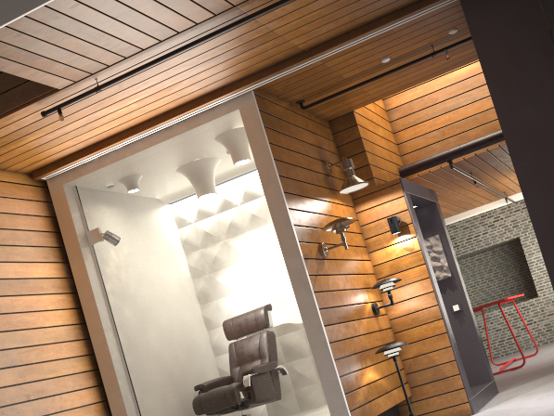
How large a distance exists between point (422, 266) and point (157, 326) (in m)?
2.51

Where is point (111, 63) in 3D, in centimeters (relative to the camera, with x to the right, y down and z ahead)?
(-104, -90, 546)

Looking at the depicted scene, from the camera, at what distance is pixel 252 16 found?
517 centimetres

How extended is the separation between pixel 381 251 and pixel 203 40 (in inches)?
125

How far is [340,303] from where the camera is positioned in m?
6.62

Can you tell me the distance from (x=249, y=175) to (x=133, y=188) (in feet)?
4.37

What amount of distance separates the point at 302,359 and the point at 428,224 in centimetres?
213

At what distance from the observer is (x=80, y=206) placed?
7224mm

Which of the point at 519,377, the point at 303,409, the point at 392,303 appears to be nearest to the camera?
the point at 392,303

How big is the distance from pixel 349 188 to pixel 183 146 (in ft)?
4.89

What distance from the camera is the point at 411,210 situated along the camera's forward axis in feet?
25.2

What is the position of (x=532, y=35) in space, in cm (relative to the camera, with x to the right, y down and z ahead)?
(179, -121, 577)

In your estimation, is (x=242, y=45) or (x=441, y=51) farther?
(x=441, y=51)

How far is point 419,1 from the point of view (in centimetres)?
580

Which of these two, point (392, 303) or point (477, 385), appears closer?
point (392, 303)

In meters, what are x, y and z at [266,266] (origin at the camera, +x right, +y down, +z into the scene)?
(-0.10, 0.58, 8.15)

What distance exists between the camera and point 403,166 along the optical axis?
886cm

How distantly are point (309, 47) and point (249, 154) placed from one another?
1.26m

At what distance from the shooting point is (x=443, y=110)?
29.6 feet

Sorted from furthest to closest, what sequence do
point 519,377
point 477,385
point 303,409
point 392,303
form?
point 519,377, point 477,385, point 303,409, point 392,303

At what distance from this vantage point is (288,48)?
6.01 metres

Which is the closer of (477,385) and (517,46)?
(517,46)

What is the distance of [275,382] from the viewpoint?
24.3 feet
